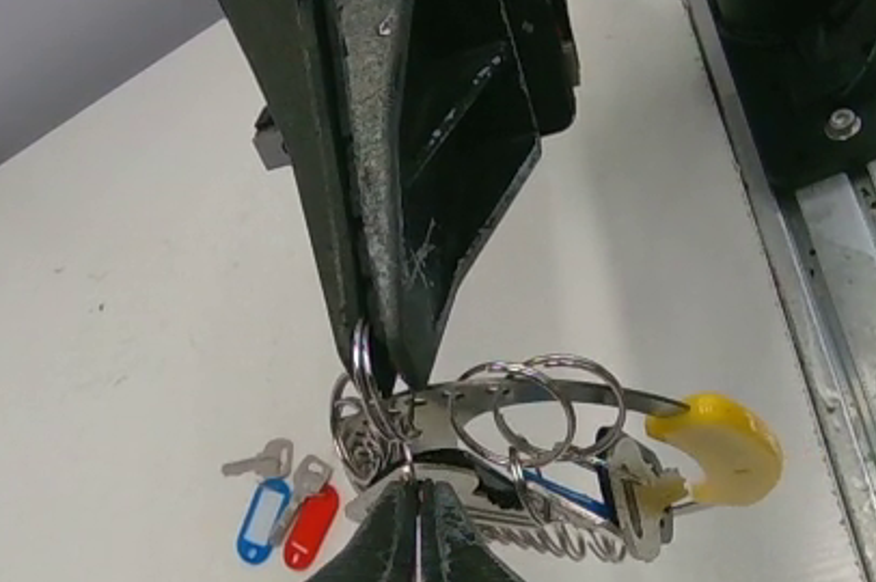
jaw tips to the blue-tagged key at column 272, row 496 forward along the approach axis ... 17.6 centimeters
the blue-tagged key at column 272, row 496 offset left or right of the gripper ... Left 8.6 centimeters
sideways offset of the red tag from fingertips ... Left 5.9 centimeters
